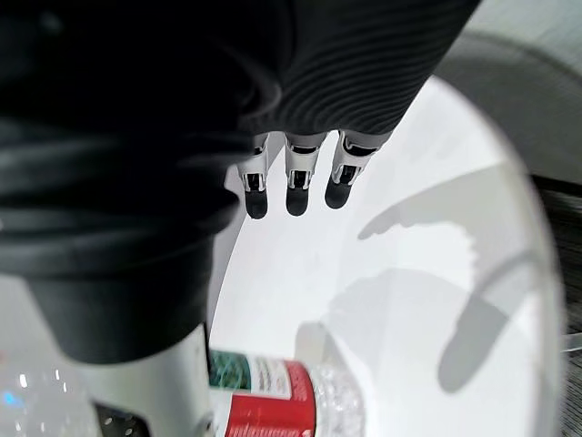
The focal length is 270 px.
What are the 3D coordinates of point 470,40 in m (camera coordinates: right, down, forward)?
(0.158, -0.157, 0.224)

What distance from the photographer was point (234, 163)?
2.40 inches

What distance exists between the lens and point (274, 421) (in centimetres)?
17.3

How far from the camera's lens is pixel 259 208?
168 millimetres

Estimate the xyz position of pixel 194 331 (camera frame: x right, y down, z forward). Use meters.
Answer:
(-0.022, 0.026, 0.070)

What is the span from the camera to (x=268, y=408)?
0.174 metres

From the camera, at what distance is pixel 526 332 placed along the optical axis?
0.107 metres

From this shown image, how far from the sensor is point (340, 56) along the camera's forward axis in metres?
0.054

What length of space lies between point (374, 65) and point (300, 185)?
4.10 inches

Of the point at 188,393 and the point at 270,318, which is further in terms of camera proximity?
the point at 270,318

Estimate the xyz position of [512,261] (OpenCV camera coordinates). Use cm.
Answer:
(10.1, 1.4, 11.9)

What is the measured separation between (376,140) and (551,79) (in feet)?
0.724

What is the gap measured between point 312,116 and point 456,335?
123 millimetres

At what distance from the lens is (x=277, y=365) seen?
208 millimetres

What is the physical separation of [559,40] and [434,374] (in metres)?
0.258

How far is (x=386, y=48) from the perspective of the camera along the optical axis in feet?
0.179

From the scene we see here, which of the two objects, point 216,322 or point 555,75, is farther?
point 216,322

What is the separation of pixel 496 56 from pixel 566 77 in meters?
0.052

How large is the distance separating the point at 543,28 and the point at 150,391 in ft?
1.075

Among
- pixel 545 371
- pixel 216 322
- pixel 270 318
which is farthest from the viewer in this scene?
pixel 216 322

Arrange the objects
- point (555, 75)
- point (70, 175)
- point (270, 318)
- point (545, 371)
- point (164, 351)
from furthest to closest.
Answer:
point (270, 318)
point (555, 75)
point (545, 371)
point (164, 351)
point (70, 175)

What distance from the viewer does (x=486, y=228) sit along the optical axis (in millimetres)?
133

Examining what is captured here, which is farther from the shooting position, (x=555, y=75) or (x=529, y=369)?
(x=555, y=75)
